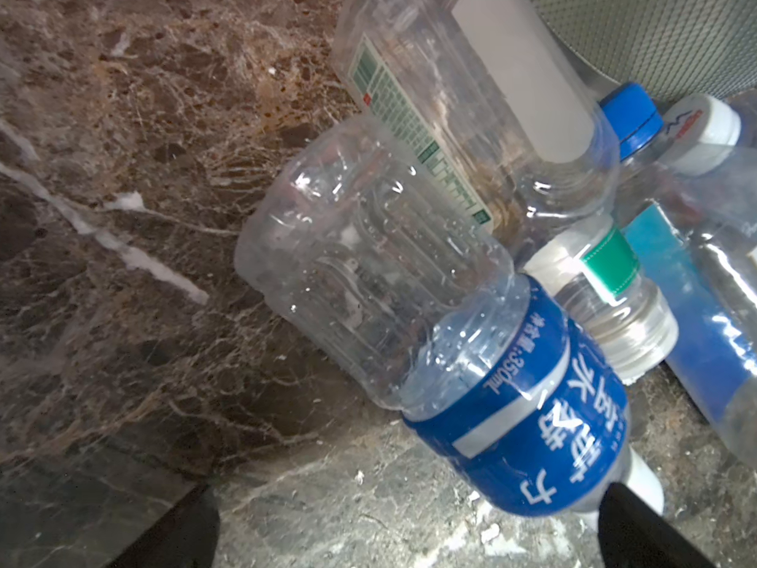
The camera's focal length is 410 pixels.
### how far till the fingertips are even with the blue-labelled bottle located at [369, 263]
3.8cm

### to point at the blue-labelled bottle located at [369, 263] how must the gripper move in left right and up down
left 0.8cm, then up 4.0cm

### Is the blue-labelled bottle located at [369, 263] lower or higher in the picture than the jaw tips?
higher

